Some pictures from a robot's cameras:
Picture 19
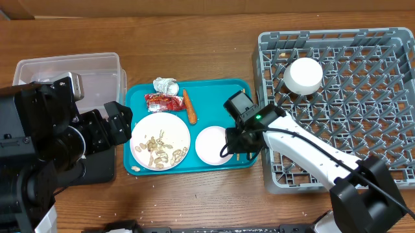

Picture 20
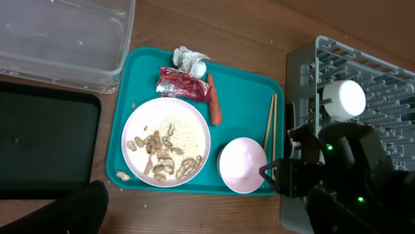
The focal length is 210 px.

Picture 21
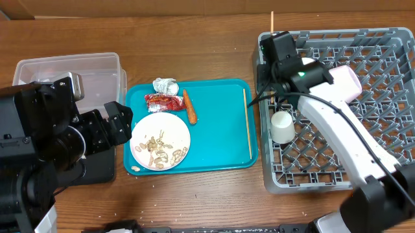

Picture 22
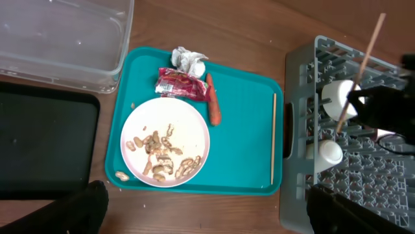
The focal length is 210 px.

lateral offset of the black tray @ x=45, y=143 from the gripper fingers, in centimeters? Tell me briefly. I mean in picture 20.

Roughly 30.0 centimetres left.

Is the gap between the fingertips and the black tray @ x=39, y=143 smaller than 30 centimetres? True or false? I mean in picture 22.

False.

